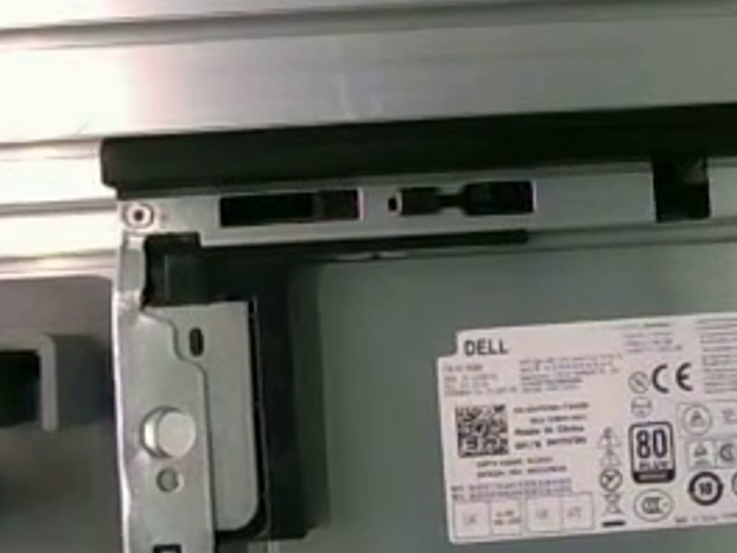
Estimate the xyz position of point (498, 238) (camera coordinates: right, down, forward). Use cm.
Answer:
(2.6, -0.7, 21.8)

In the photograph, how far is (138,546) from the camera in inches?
8.22

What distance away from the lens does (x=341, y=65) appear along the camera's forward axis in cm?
38.4

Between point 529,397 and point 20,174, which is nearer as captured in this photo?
point 529,397

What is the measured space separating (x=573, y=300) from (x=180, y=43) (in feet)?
0.701

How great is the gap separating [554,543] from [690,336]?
5.0cm

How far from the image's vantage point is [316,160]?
212mm

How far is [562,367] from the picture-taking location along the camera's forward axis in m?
0.221

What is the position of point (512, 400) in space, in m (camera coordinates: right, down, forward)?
(0.029, 0.025, 0.221)

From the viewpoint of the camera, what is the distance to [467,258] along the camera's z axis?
222 mm

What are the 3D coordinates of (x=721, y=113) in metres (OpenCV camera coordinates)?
(0.068, -0.031, 0.211)

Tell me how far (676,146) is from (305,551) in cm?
10.8

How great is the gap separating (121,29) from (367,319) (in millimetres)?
208

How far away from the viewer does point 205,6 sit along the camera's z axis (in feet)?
1.269

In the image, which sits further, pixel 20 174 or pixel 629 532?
pixel 20 174

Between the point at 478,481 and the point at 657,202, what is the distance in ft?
0.215

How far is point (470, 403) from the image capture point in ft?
0.725

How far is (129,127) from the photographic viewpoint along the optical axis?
15.17 inches

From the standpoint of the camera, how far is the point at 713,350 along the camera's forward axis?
0.220 meters

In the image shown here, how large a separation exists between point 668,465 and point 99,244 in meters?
0.229
